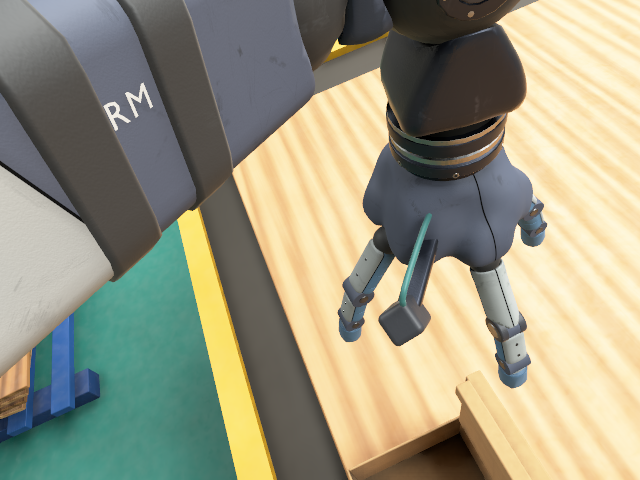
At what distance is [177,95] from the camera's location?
10.6cm

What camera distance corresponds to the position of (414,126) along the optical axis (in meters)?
0.193

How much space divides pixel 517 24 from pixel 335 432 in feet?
3.599

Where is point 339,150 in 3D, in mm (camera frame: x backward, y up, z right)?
(-1004, 204, 44)

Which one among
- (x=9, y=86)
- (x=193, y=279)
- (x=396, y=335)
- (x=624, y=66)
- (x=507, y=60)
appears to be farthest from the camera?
(x=624, y=66)

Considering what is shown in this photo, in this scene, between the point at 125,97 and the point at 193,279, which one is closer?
the point at 125,97

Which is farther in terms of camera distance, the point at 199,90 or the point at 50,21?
the point at 199,90

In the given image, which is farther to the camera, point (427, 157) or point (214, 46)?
point (427, 157)

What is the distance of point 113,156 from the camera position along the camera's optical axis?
0.096 metres

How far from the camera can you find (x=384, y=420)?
2.114 feet

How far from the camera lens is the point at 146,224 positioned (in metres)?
0.109

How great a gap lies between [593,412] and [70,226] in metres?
0.698

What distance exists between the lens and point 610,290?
688mm

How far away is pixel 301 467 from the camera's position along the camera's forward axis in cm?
65.4

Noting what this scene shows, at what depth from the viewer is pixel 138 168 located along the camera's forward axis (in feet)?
0.344

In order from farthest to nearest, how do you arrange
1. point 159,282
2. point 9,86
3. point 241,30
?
point 159,282
point 241,30
point 9,86

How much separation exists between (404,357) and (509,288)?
0.456 meters

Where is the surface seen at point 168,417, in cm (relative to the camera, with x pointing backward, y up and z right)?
(-155.7, -62.8, -53.6)

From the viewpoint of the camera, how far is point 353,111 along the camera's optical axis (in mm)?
1076

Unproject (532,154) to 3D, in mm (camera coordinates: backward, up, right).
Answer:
(-881, 171, 425)

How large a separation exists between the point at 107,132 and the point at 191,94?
0.025 meters

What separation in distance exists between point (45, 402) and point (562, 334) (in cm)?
173.0

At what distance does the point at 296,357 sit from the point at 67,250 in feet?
2.275
